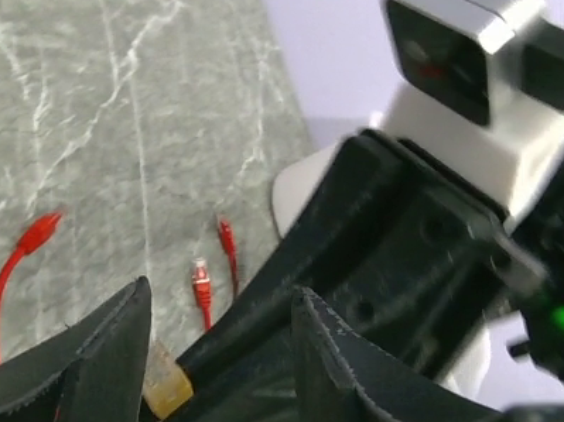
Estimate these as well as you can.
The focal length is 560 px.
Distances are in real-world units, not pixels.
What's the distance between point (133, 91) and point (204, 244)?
0.155 m.
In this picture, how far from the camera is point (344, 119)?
0.845 m.
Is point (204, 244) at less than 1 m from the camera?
Yes.
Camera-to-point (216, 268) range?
0.523 m.
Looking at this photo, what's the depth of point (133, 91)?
0.495 m.
